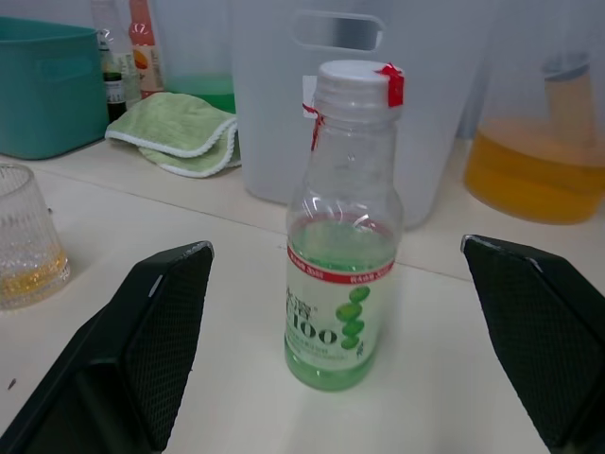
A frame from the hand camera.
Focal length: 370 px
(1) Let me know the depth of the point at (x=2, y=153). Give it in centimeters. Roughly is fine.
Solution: 50 cm
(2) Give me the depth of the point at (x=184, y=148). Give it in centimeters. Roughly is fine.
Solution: 50 cm
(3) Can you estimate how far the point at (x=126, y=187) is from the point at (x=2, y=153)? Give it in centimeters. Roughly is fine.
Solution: 21 cm
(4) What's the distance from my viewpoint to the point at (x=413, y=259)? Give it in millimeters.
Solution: 364 mm
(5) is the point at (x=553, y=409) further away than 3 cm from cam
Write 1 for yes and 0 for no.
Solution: 1
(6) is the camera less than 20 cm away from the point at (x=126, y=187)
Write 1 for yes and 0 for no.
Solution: 0
